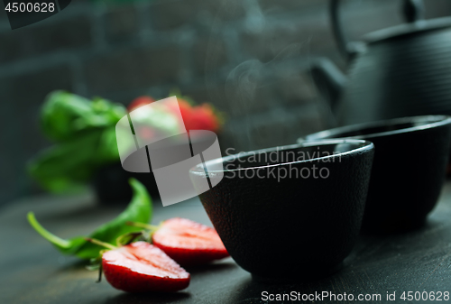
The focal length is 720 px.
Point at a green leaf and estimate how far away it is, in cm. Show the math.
Location: (105, 229)
Opposite edges: (55, 246), (151, 206)
Size in the image = √((151 - 55)² + (246 - 206)²) = 104 px
Real size ≈ 5.5 cm
Depth = focal length · real size / size in the image = 720 · 5.5 / 104 = 38.1 cm
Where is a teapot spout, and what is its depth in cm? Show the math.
Location: (328, 80)
Opposite edges: (319, 59), (335, 106)
Size in the image = √((335 - 319)² + (106 - 59)²) = 50 px
Real size ≈ 4.0 cm
Depth = focal length · real size / size in the image = 720 · 4.0 / 50 = 57.6 cm
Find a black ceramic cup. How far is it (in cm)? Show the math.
Location: (289, 207)
Opposite edges: (215, 225), (366, 187)
Size in the image = √((366 - 215)² + (225 - 187)²) = 156 px
Real size ≈ 6.5 cm
Depth = focal length · real size / size in the image = 720 · 6.5 / 156 = 30.0 cm
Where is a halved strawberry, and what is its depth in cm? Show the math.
Location: (142, 269)
Opposite edges: (102, 261), (189, 279)
Size in the image = √((189 - 102)² + (279 - 261)²) = 89 px
Real size ≈ 4.0 cm
Depth = focal length · real size / size in the image = 720 · 4.0 / 89 = 32.4 cm
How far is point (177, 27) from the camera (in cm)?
79.7
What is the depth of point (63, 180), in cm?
65.6
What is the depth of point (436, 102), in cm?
47.6
